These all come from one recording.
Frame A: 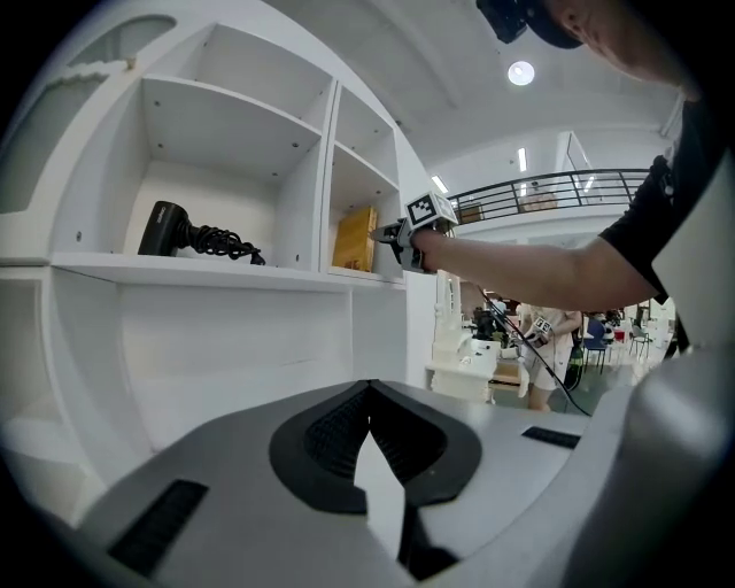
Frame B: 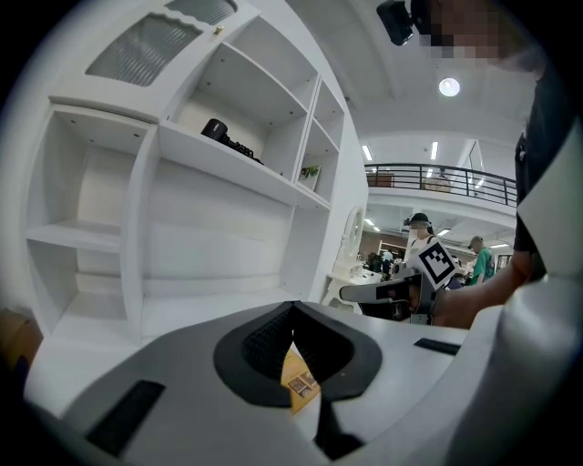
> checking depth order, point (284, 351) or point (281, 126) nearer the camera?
Point (284, 351)
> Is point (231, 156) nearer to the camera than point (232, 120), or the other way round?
Point (231, 156)
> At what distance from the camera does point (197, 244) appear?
Roughly 48.1 cm
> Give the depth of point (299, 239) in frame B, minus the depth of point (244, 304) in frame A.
37.7 cm
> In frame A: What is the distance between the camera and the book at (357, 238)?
Roughly 54.2 cm
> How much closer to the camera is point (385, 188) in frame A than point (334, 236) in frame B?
84.3 cm
